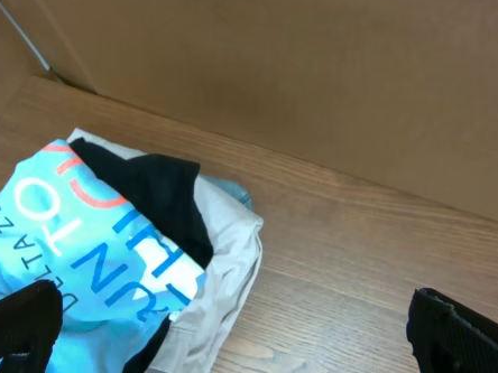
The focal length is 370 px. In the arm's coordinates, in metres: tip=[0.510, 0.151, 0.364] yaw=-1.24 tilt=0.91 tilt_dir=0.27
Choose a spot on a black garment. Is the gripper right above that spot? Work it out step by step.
Black garment: at (153, 178)
Going straight down, the gripper lands at: (211, 338)
Offset right in the picture ≈ -0.070 m
Offset up in the picture ≈ 0.154 m
Picture right, in the arm's axes = (cos(yaw), sin(yaw)) = (cos(-1.24), sin(-1.24)) = (0.325, -0.946)
Picture up, in the arm's axes = (-sin(yaw), cos(yaw)) = (0.946, 0.325)
Move = offset right × picture right + offset up × picture up = -0.070 × (0.325, -0.946) + 0.154 × (0.946, 0.325) = (0.123, 0.116) m
Goal = tip + move = (0.510, 0.151) + (0.123, 0.116) = (0.633, 0.267) m
Length of the move = √(0.123² + 0.116²) = 0.169 m
Lined up (within 0.02 m)? 0.169 ≥ 0.02, so no
